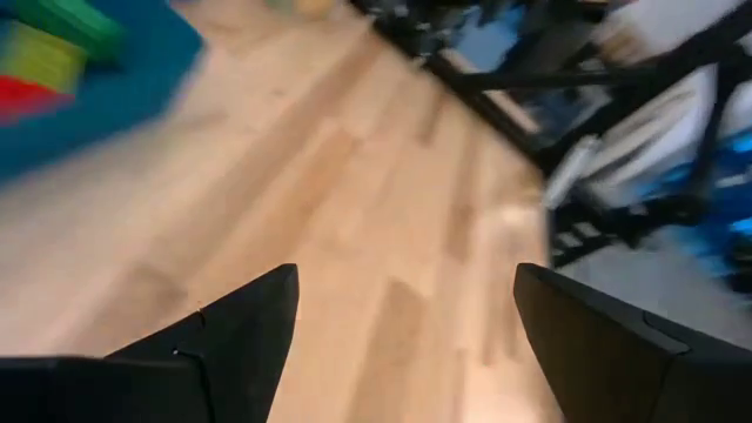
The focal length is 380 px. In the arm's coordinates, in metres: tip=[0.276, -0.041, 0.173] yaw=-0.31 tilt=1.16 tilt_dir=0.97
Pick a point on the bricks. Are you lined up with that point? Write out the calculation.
Bricks: at (41, 53)
Spot straight below the gripper: (229, 417)
Offset right in the picture ≈ -0.188 m
Offset up in the picture ≈ 0.197 m
Picture right, in the arm's axes = (cos(yaw), sin(yaw)) = (cos(-0.31), sin(-0.31)) = (0.952, -0.305)
Picture up, in the arm's axes = (-sin(yaw), cos(yaw)) = (0.305, 0.952)
Move = offset right × picture right + offset up × picture up = -0.188 × (0.952, -0.305) + 0.197 × (0.305, 0.952) = (-0.119, 0.245) m
New position = tip + move = (0.276, -0.041) + (-0.119, 0.245) = (0.157, 0.204) m
Length of the move = √((-0.119)² + 0.245²) = 0.272 m
Lined up (within 0.02 m)? 0.272 ≥ 0.02, so no
